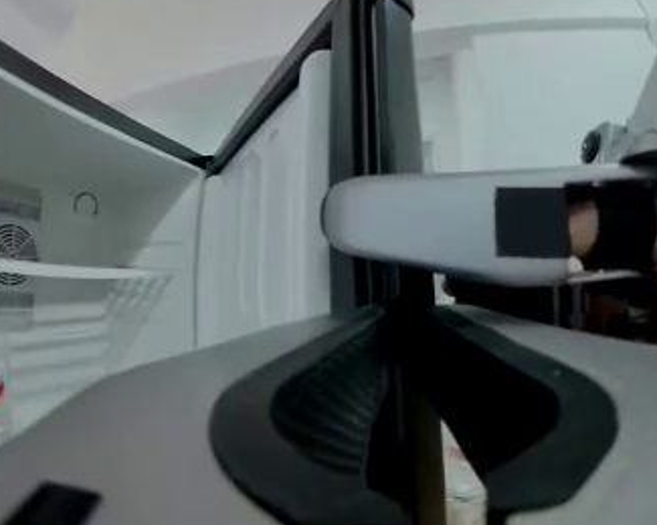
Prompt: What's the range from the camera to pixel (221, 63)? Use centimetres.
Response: 163.8 cm

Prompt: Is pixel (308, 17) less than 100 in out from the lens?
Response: yep

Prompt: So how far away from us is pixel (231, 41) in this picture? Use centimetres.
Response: 161.4 cm

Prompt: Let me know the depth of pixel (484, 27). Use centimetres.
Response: 111.0 cm

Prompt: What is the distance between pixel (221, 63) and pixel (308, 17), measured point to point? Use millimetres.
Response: 624 mm

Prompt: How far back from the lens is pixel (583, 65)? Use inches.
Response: 39.0 in

